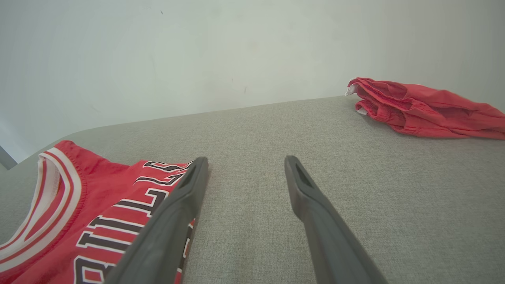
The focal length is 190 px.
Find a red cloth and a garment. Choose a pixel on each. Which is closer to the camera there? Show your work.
Red cloth: at (426, 108), depth ≈ 23.6 cm
Garment: at (90, 208), depth ≈ 19.8 cm
Depths: 19.8 < 23.6
Closer: garment
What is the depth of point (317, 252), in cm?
6.8
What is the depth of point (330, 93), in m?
0.588
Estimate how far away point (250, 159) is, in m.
0.267
